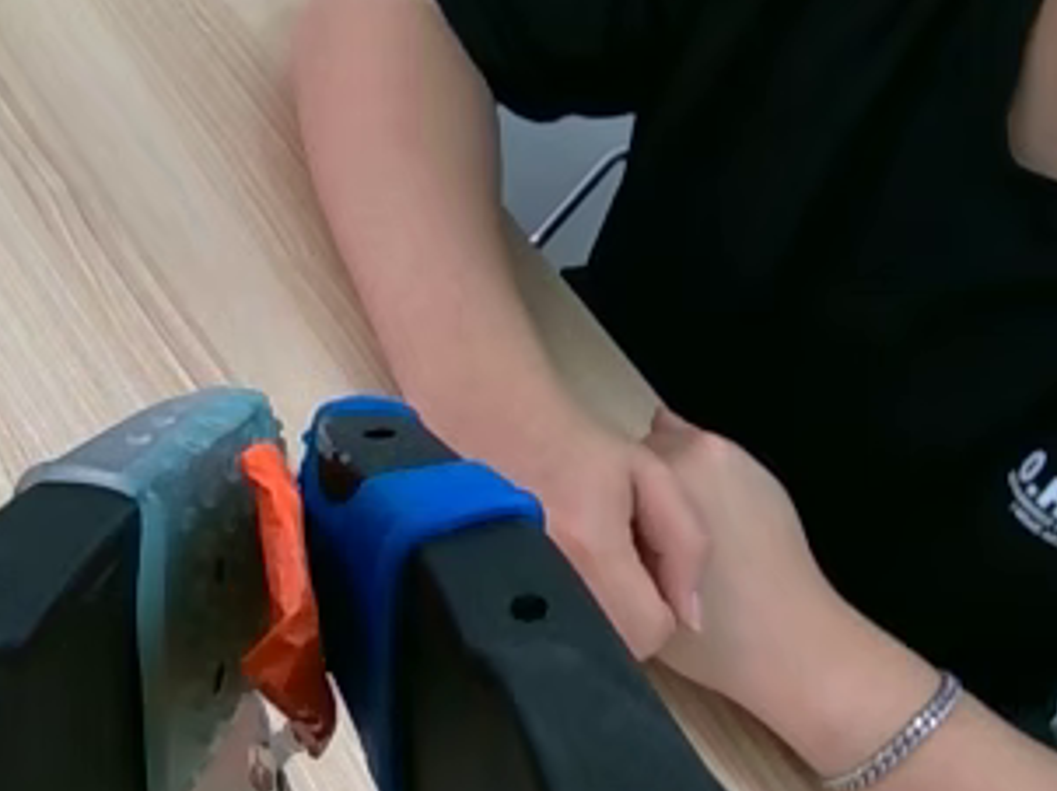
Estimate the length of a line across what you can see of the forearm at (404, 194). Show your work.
Physical size: about 7.8 cm
Edge pixels: (330, 219), (499, 163)
Apparent size = sqrt((499 - 330)^2 + (219 - 163)^2) = 178 px
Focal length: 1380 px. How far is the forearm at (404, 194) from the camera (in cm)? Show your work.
Depth = focal length * physical size / apparent size = 1380 * 7.8 / 178 = 60.5 cm
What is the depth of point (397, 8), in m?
0.622
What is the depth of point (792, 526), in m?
0.536
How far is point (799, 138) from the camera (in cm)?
58.2
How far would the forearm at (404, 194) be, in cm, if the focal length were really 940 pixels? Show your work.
Depth = focal length * physical size / apparent size = 940 * 7.8 / 178 = 41.2 cm
